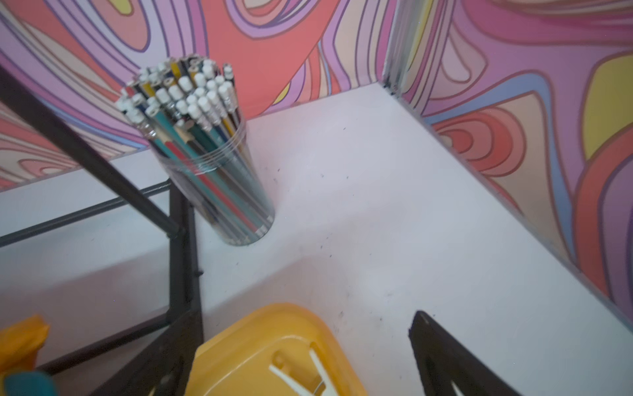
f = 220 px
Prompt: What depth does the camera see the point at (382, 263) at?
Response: Approximately 26.8 cm.

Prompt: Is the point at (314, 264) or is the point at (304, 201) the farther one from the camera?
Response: Farther: the point at (304, 201)

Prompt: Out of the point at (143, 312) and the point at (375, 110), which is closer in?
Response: It's the point at (143, 312).

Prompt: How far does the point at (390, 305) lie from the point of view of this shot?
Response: 24.2 cm, roughly.

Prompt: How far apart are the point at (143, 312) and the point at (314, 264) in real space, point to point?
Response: Estimated: 20.2 cm.

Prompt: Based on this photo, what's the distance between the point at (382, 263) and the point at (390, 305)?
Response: 4.5 cm

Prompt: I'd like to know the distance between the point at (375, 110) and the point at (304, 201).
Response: Around 23.9 cm.

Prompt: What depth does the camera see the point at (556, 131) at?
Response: Somewhere near 26.1 cm.

